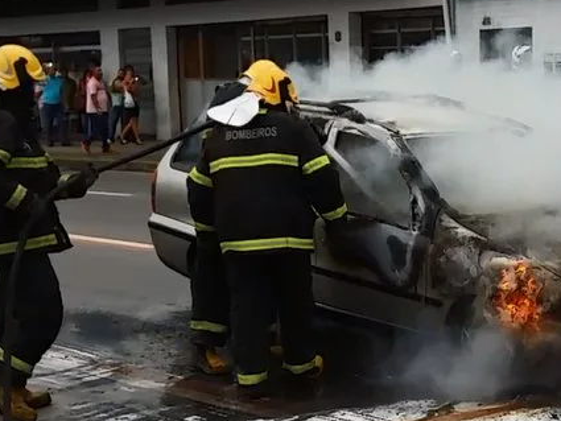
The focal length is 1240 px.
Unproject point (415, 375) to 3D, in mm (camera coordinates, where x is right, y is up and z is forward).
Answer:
(753, -924, 6887)

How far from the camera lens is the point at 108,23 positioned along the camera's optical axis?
28383 millimetres

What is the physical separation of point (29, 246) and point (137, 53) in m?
21.7

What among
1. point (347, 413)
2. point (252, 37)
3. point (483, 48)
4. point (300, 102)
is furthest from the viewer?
point (252, 37)

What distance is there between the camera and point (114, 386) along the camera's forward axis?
23.7 ft

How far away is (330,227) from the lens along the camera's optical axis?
7147mm

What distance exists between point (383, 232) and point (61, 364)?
2.27 m

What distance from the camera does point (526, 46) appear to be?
18583 mm

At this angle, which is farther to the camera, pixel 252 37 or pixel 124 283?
pixel 252 37

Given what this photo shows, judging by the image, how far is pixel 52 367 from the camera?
7766 mm

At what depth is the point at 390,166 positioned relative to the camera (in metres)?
7.19

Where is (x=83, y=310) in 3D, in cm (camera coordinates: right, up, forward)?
(-148, -76, 946)

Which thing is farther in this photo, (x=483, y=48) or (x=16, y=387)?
(x=483, y=48)

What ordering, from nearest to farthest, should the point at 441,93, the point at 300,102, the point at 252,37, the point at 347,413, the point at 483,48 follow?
the point at 347,413, the point at 300,102, the point at 441,93, the point at 483,48, the point at 252,37

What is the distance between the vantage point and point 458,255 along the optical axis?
6621mm

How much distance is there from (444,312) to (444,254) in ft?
1.04

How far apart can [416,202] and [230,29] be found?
19.3 meters

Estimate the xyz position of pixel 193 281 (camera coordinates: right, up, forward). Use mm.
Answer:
(-516, -425, 7426)

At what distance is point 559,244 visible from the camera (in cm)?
668

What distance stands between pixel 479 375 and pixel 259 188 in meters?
1.56

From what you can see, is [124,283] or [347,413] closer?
[347,413]

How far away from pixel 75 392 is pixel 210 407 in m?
0.93

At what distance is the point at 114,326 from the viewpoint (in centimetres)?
885
